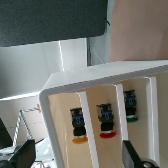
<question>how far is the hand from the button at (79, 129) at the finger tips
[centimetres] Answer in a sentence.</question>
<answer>The button at (79, 129) sits 16.3cm from the gripper's fingertips.</answer>
